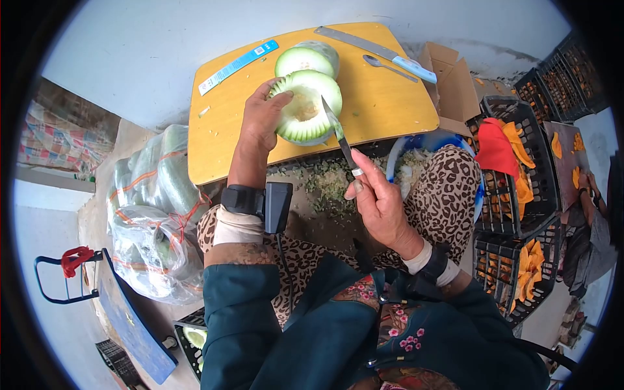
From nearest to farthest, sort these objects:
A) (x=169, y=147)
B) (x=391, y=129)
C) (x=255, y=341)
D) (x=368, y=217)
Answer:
(x=255, y=341)
(x=368, y=217)
(x=391, y=129)
(x=169, y=147)

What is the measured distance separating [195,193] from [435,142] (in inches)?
31.84

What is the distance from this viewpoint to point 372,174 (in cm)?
24.9

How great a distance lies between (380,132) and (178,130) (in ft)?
2.017

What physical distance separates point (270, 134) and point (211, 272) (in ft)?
0.672

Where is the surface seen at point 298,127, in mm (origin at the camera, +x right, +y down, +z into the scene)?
(-31, -107, 278)

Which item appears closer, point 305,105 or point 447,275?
point 447,275

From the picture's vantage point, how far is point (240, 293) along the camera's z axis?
0.216 metres

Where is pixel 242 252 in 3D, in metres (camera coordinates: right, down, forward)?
(-0.098, 0.066, 0.236)

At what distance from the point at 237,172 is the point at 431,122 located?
399mm

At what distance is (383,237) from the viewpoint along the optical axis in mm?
259

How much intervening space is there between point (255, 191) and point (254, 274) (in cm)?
11.1

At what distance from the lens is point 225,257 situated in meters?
0.226

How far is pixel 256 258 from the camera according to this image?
0.248 metres

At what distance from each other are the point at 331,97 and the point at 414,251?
0.844ft

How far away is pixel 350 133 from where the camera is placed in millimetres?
382

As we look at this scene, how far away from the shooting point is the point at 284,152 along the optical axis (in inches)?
15.13

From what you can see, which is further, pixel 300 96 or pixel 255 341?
pixel 300 96

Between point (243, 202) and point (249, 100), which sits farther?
point (249, 100)

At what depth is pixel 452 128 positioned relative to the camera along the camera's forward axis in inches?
17.84

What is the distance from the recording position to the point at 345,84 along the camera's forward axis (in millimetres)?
394

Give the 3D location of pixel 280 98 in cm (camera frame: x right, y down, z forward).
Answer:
(-5.7, -15.0, 26.2)

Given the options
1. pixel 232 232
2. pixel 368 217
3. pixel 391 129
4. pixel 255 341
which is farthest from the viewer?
pixel 391 129
